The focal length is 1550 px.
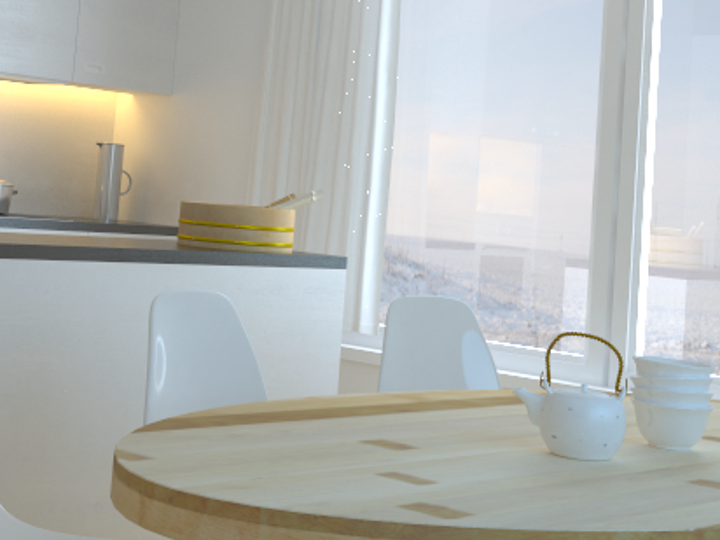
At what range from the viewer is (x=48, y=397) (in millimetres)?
4185

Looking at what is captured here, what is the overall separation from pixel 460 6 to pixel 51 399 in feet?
8.96

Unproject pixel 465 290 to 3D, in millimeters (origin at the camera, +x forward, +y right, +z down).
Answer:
(6166, 408, 75)

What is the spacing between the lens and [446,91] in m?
6.23

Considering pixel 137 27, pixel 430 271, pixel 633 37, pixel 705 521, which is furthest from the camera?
pixel 137 27

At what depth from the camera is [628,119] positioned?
5.67 metres

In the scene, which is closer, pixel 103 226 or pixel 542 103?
pixel 542 103

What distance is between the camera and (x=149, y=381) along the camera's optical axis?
343 centimetres

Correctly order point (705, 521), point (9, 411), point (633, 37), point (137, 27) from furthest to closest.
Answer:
point (137, 27), point (633, 37), point (9, 411), point (705, 521)

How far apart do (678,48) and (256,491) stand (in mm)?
3773

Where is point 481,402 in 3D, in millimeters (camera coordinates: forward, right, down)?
(3430, 257, 278)

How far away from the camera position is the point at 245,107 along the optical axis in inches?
268

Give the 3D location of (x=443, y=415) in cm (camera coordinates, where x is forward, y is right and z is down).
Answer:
(318, 16, 28)

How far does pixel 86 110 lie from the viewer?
724 centimetres

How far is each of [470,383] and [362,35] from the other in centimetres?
244

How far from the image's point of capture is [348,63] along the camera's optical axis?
248 inches

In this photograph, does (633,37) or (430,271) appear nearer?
(633,37)

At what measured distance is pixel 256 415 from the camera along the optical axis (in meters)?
2.93

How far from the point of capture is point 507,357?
19.7 ft

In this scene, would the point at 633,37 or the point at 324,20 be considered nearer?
the point at 633,37

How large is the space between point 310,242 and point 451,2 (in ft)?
3.72

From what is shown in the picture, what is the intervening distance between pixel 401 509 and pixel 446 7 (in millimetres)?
4292

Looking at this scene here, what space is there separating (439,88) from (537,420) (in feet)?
11.8
